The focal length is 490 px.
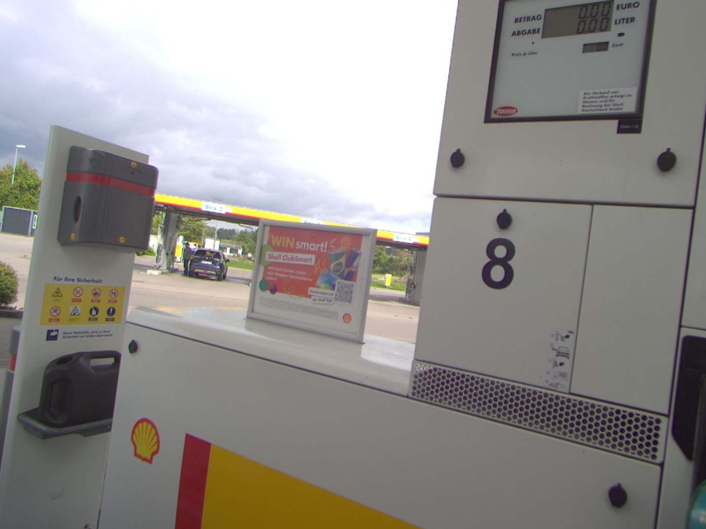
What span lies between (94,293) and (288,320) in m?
5.59

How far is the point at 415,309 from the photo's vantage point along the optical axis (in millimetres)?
24595

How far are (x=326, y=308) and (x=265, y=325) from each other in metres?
6.48

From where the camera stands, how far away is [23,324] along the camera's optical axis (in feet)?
25.6

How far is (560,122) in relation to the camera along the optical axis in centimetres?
100

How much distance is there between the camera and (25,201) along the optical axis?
1974 inches

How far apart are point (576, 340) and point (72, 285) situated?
60.7 ft

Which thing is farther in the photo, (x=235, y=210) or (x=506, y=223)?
(x=506, y=223)

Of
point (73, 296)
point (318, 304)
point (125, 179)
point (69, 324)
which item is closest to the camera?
point (125, 179)

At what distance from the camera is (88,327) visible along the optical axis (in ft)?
26.9

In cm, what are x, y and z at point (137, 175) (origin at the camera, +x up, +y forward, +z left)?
(35, 205, 89)

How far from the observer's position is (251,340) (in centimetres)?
899

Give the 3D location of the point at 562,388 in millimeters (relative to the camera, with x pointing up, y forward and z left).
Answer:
(-2174, 8637, -3822)

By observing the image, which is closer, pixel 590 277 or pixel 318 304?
pixel 318 304

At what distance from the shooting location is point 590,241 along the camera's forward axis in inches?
948

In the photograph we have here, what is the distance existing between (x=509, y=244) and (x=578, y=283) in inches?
209

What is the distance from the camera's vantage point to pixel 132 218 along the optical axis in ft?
6.79

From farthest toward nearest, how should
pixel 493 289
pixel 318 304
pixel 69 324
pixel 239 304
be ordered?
1. pixel 493 289
2. pixel 318 304
3. pixel 239 304
4. pixel 69 324

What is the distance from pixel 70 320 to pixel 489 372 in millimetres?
7533

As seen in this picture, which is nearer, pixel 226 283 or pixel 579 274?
pixel 226 283

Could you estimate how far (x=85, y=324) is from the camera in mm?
8447

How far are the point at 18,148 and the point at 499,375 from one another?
53964mm

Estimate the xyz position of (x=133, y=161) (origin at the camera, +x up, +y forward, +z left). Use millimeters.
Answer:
(450, 2253, 993)
